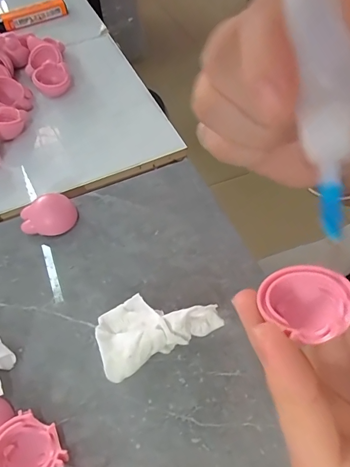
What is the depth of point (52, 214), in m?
0.233
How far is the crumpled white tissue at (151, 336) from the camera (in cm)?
19.3
